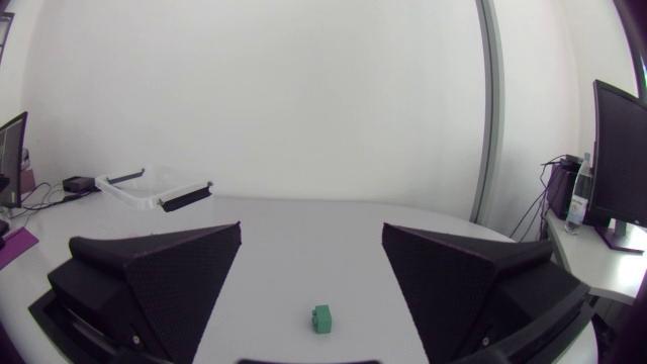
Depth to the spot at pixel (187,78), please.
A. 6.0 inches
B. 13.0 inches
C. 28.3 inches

C

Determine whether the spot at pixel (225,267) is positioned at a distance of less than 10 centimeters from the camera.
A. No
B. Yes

B

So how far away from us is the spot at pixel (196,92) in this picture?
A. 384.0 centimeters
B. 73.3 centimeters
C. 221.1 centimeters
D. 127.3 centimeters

B

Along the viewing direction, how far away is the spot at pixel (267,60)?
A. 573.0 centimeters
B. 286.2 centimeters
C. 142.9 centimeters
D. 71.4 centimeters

D

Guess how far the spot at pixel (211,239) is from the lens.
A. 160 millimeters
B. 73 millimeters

B

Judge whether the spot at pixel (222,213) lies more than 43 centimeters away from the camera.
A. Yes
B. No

A

